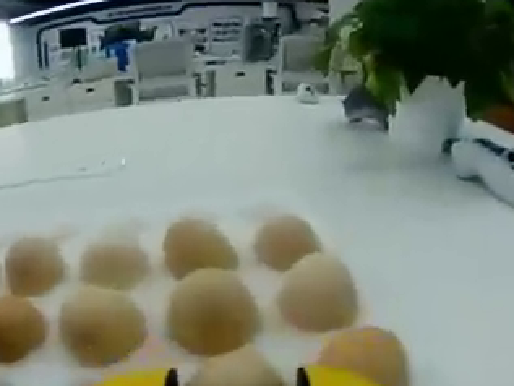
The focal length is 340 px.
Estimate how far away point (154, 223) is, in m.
0.247
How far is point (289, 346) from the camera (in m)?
0.137
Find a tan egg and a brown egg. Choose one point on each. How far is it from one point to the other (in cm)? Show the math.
Tan egg: pixel (213, 312), depth ≈ 14.2 cm
Brown egg: pixel (12, 325), depth ≈ 12.9 cm
Offset in the image plane ≈ 9.7 cm
Depth offset = 14.2 - 12.9 = 1.3 cm
Total distance = √(offset in the image plane² + depth offset²) = √(9.7² + 1.3²) = 9.8 cm
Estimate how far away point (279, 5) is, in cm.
575.9
